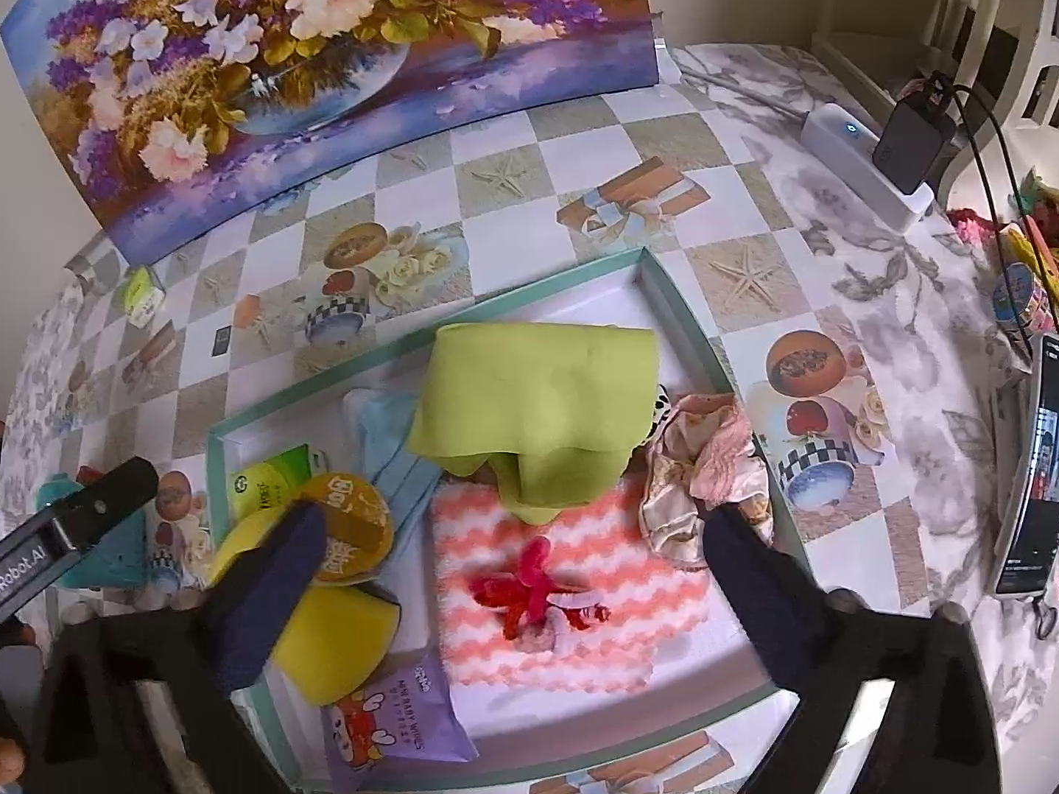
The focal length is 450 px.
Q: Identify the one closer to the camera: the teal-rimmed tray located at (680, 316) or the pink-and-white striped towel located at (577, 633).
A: Looks like the pink-and-white striped towel.
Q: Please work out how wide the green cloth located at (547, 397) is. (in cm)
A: Around 9.2 centimetres, I'd say.
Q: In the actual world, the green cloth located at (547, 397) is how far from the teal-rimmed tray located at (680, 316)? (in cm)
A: They're about 9.9 centimetres apart.
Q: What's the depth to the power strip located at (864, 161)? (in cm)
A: Roughly 22.6 centimetres.
